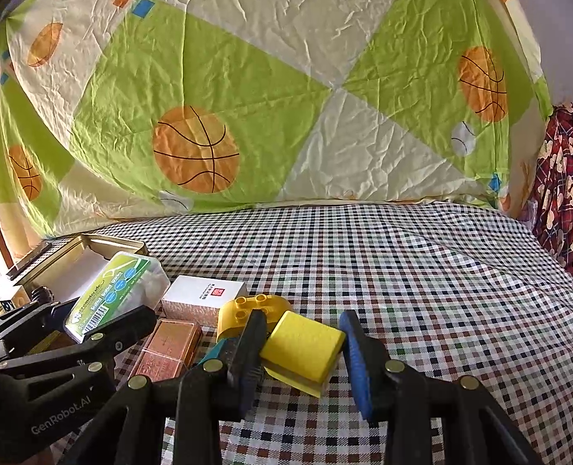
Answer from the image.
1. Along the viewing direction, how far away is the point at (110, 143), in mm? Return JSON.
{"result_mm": 376}
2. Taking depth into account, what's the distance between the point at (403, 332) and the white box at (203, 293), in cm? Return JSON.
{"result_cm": 18.2}
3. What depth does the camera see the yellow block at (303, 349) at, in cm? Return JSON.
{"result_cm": 9.0}
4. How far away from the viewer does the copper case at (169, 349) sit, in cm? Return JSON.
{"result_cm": 17.1}
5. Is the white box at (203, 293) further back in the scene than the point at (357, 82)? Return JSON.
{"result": false}
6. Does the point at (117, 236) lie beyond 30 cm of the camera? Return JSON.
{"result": true}
